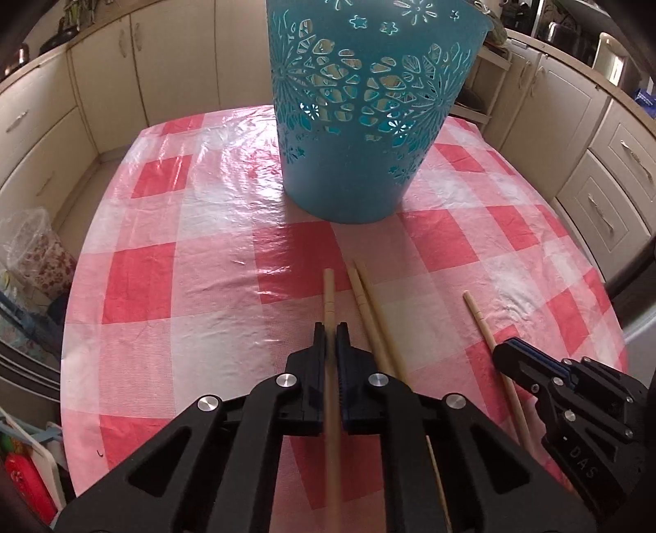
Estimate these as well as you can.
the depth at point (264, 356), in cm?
The distance between the lens and point (264, 356) is 12.1cm.
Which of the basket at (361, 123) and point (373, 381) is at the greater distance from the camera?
Between the basket at (361, 123) and point (373, 381), the greater distance from the camera belongs to the basket at (361, 123).
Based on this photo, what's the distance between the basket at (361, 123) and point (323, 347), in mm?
The segment joining the basket at (361, 123) and point (323, 347) has a length of 105mm.
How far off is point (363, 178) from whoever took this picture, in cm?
Looking through the camera, point (363, 178) is about 14.2cm away.
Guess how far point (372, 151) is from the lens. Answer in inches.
In camera coordinates, point (372, 151) has a depth of 4.9in.
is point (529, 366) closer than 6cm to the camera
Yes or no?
no
